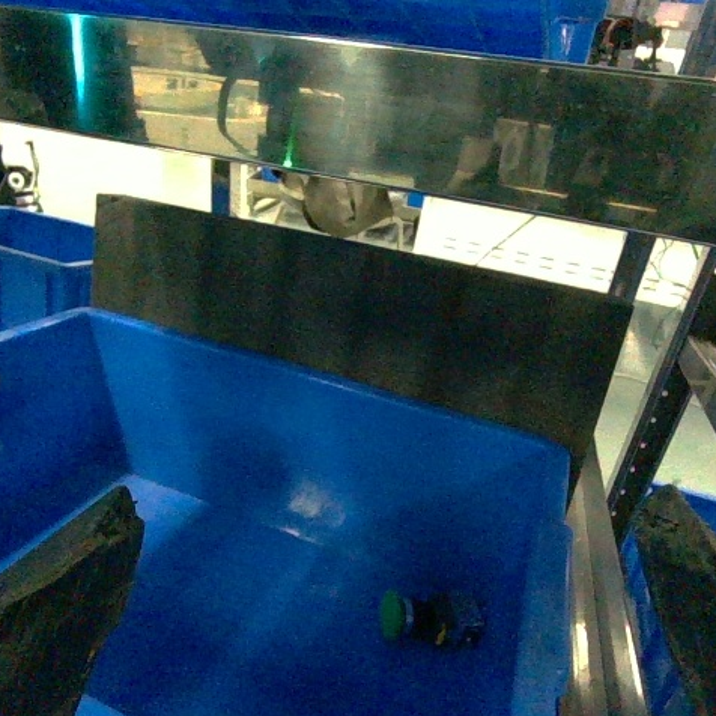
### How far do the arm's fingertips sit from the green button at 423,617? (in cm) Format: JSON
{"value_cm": 41.1}

